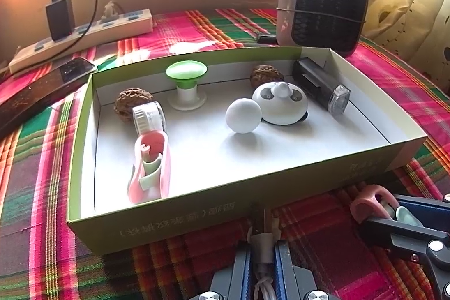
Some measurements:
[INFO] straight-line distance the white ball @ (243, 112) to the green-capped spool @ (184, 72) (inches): 2.4
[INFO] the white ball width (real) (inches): 1.0
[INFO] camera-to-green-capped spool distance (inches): 6.9
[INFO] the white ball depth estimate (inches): 6.7
